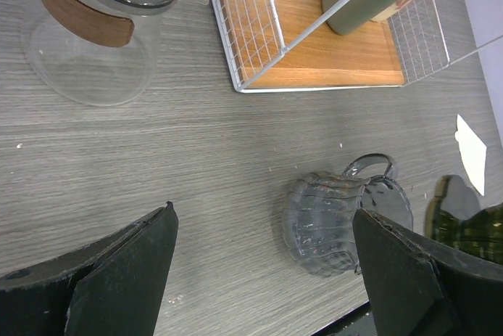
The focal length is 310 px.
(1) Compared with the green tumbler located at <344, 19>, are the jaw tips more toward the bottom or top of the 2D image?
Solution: Bottom.
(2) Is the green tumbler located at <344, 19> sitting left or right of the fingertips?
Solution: Right.
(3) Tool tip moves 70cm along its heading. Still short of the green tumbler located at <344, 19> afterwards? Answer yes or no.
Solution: No.
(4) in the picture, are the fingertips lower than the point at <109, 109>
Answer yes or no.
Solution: Yes.
